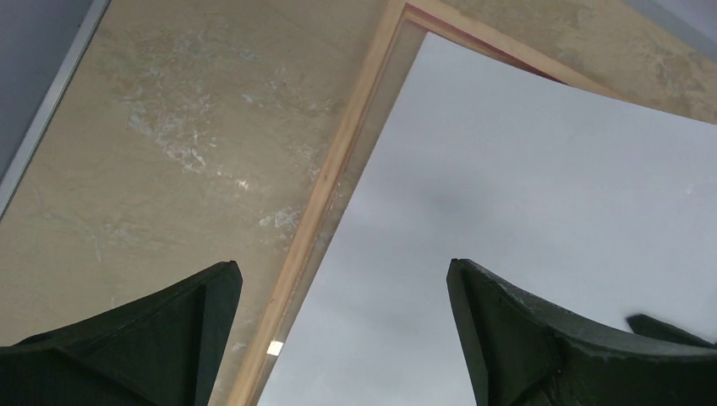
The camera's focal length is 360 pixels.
1. What's the depth to the surface at 30,182?
29.7 cm
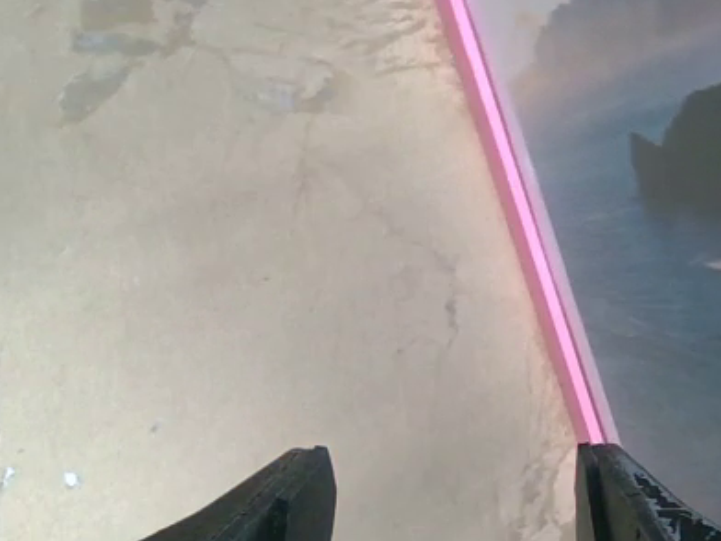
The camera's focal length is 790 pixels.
2. What's the depth to the surface at 122,287?
33.8 cm
